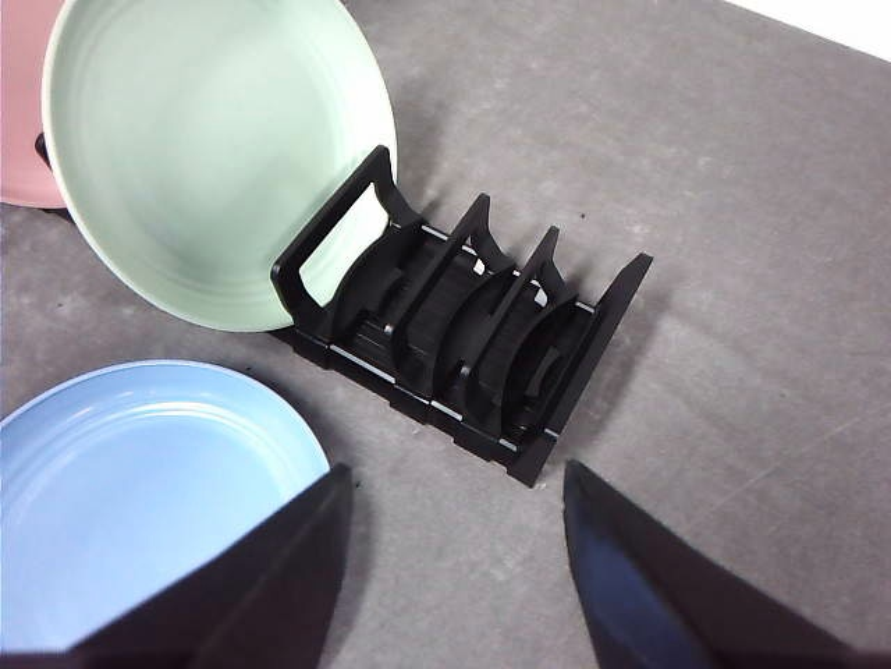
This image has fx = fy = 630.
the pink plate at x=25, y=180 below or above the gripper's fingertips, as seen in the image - Above.
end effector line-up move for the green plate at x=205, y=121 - 5.2 inches to the left, 2.2 inches up.
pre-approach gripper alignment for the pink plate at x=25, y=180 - 10.1 inches to the left, 0.8 inches up.
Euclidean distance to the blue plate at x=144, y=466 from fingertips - 10.7 inches.
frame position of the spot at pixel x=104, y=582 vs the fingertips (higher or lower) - Lower.
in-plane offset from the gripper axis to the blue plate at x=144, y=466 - 6.5 inches to the left, 4.5 inches down.
